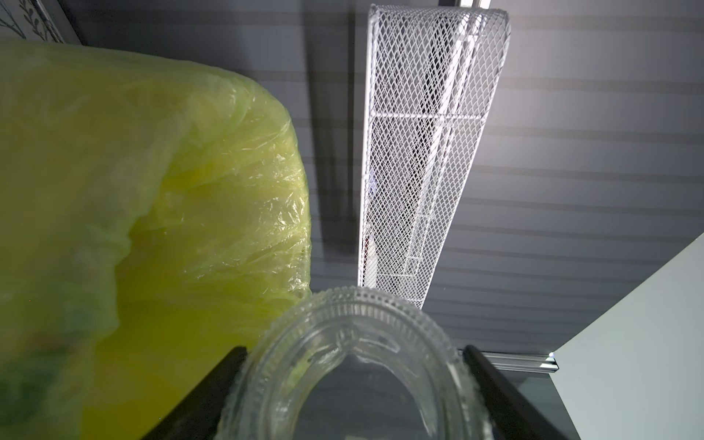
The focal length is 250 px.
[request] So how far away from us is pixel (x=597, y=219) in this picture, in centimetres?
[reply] Approx. 41.8 centimetres
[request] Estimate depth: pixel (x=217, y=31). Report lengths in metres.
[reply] Approx. 0.299 metres
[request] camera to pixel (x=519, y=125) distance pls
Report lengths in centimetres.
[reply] Approx. 33.8 centimetres
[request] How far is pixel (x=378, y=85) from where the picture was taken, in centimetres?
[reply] Approx. 20.4 centimetres
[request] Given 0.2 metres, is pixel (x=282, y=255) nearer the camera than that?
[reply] No
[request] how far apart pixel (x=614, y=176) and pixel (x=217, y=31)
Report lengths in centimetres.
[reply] Approx. 58.2 centimetres
